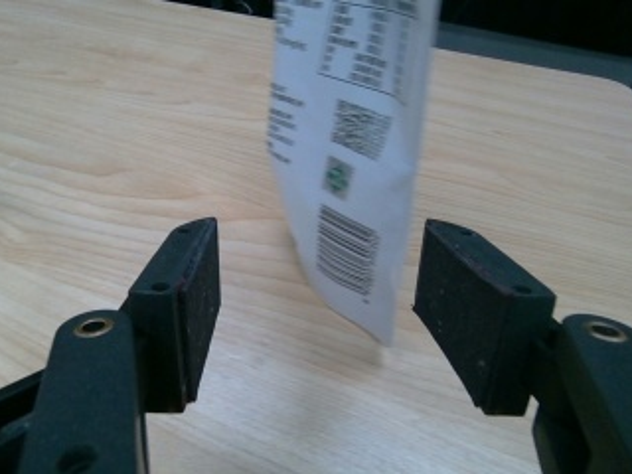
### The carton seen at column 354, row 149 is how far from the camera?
14.3cm, roughly.

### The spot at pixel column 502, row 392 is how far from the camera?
8.0cm, roughly.

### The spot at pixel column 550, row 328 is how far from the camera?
7.6cm, roughly.

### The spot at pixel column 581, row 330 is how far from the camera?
6.9cm, roughly.

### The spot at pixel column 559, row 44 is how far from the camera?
136.4cm, roughly.

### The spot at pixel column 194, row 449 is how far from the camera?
13.3cm, roughly.

